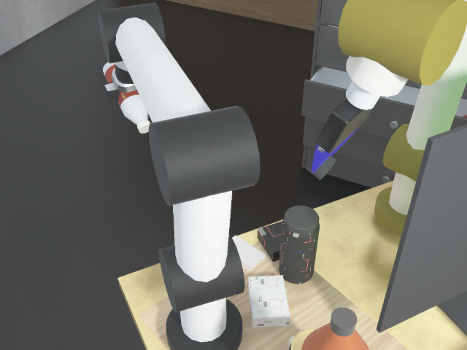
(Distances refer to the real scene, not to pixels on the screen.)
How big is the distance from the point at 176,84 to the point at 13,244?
158.5 cm

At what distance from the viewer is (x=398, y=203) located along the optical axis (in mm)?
1178

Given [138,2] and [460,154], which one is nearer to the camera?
[460,154]

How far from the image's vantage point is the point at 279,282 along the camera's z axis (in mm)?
1050

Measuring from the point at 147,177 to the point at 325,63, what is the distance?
895 millimetres

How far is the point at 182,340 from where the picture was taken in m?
0.95

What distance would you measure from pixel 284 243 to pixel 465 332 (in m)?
0.35

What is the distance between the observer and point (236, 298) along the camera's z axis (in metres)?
1.06

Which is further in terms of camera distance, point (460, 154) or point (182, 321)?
point (182, 321)

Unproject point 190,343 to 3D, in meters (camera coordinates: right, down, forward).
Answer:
(-0.072, 0.284, 0.943)

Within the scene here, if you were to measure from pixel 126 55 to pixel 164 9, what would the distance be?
298.8 cm

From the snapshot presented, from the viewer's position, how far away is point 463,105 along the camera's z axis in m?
2.05

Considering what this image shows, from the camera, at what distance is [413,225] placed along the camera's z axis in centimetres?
73.2

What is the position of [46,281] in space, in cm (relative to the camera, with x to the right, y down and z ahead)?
(-66.2, 37.8, 197.9)

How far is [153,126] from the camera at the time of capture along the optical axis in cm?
64.8

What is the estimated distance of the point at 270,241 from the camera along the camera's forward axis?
1.13m

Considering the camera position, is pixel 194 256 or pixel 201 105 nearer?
pixel 201 105
